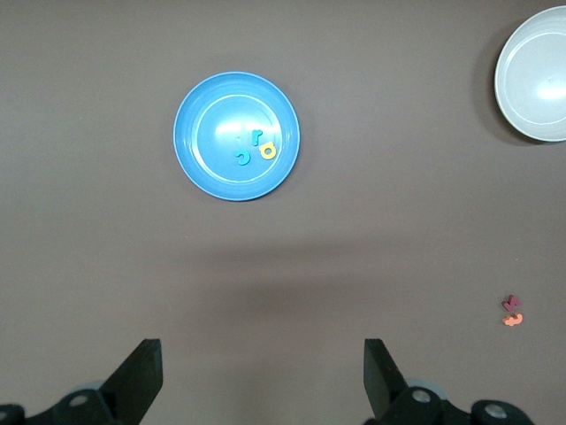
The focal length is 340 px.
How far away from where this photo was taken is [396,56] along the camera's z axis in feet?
1.760

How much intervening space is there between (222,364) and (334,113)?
475 mm

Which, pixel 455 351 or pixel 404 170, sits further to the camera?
pixel 455 351

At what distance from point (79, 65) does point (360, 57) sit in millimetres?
444

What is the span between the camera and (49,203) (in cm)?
56.9

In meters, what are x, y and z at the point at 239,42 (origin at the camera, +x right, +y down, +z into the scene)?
(-0.073, -0.271, 0.533)

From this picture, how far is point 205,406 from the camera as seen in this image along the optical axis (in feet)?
2.049

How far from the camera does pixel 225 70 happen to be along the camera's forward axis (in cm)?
53.9

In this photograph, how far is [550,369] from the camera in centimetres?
61.6

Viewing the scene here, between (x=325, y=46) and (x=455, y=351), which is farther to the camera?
(x=455, y=351)

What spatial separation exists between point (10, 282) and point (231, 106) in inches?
19.23

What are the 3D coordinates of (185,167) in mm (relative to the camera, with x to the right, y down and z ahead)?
(-159, -77, 541)

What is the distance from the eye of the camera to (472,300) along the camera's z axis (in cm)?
59.6

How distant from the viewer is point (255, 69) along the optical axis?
1.767ft

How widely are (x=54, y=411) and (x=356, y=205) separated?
512 millimetres

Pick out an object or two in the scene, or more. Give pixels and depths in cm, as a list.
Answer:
- blue plate [212,106]: 53.8 cm

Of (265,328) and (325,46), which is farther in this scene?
(265,328)

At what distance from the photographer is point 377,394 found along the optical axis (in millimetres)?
128
